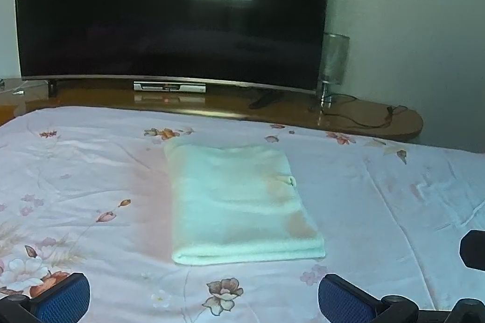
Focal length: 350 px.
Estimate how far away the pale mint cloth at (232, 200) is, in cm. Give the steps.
True span ≈ 17.7 cm
Opposite edges: (171, 204), (300, 197)
Apparent span = sqrt((300 - 171)^2 + (204 - 197)^2) = 129 px
Distance = focal length * true span / apparent span = 350 * 17.7 / 129 = 48.0 cm
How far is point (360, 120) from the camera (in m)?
1.141
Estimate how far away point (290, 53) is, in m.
1.124
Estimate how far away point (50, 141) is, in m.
0.661
